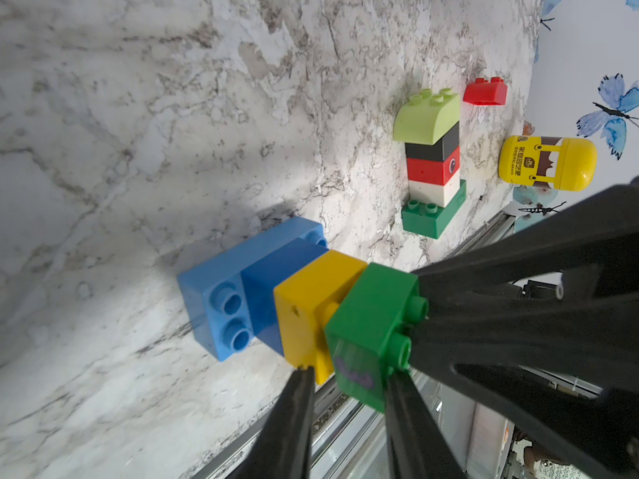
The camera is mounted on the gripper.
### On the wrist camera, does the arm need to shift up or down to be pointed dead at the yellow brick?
up

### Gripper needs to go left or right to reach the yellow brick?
left

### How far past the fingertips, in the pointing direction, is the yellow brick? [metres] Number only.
0.016

